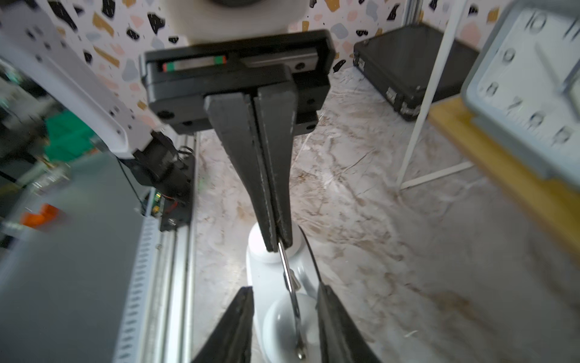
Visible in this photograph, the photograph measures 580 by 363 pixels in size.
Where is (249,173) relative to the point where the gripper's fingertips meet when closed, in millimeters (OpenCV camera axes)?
(-19, -54, 8)

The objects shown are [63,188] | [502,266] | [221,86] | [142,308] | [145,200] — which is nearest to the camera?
[221,86]

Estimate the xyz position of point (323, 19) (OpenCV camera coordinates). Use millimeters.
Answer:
(112, -444, 600)

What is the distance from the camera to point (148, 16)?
1.672 feet

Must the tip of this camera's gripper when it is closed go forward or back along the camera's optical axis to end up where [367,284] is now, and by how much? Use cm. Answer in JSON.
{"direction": "forward", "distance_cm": 20.9}

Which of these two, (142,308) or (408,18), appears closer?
(142,308)

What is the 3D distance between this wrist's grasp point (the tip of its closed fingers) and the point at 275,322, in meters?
0.022

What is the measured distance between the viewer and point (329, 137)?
49.2 cm

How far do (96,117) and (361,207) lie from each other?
0.453 m

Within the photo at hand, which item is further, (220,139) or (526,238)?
(526,238)

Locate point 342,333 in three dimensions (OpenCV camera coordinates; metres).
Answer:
(0.018, 0.046, 0.066)

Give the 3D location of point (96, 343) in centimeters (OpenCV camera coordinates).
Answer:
(-31.8, 25.5, 34.0)

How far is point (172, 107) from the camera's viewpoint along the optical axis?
0.100 metres

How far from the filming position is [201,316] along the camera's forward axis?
0.329m

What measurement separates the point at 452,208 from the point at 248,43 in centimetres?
39.5

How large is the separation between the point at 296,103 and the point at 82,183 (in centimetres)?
79.0

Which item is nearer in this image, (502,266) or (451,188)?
(502,266)

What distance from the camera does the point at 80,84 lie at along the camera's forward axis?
0.283m

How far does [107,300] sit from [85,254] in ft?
0.468

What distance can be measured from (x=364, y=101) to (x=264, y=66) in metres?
0.507

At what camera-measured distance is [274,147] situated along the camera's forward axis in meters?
0.101

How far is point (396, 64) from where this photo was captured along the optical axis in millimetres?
500

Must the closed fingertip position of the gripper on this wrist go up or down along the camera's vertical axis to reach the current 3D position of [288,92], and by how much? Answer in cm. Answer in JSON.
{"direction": "up", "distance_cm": 9.0}

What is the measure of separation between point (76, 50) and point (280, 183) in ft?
2.442

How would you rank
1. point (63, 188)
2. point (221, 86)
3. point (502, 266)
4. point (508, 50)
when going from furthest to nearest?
point (63, 188)
point (502, 266)
point (508, 50)
point (221, 86)

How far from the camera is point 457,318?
26.1 cm

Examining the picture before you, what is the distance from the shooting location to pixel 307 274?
12.3cm
